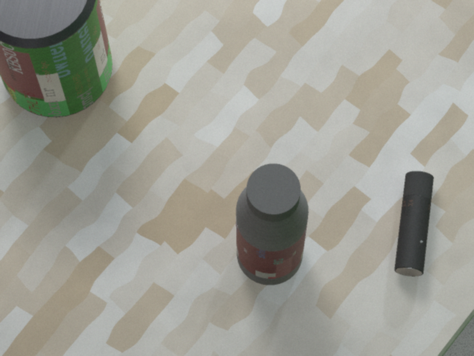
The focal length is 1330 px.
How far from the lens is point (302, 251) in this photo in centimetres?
81.5

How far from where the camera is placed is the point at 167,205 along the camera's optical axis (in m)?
0.86

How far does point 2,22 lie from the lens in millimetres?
780

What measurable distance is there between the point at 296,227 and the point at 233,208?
0.11m

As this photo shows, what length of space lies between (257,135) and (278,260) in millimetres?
114

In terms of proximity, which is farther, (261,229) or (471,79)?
(471,79)

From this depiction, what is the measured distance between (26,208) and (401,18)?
28.3cm

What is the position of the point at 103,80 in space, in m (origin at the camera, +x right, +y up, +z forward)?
(-0.087, 0.064, 0.868)

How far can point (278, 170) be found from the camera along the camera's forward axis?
73.8 centimetres

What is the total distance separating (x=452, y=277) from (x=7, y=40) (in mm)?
312

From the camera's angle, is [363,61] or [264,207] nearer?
[264,207]

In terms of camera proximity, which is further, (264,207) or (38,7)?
(38,7)

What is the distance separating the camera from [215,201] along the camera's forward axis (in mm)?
857

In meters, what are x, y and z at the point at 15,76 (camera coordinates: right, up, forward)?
(-0.138, 0.063, 0.825)

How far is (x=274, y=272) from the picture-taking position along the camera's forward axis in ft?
2.66

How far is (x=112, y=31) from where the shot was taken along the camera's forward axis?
901 millimetres

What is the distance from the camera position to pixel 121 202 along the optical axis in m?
0.86
